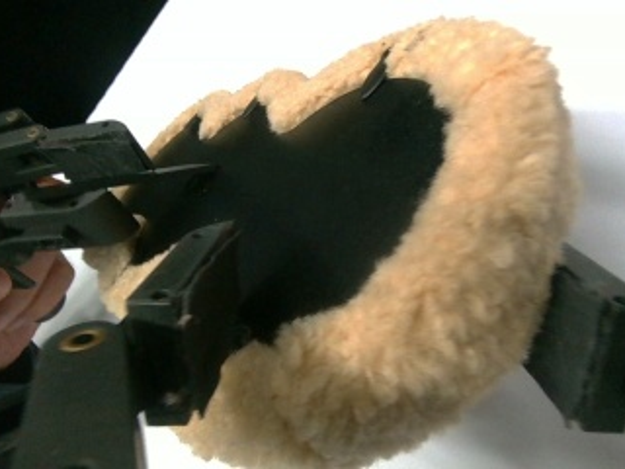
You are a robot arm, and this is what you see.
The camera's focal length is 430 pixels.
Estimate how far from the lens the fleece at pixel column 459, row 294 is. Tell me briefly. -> Close to 82 mm.
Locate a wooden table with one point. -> I can't see the wooden table here.
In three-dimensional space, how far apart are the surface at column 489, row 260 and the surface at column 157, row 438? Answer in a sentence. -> It comes to 196 mm.
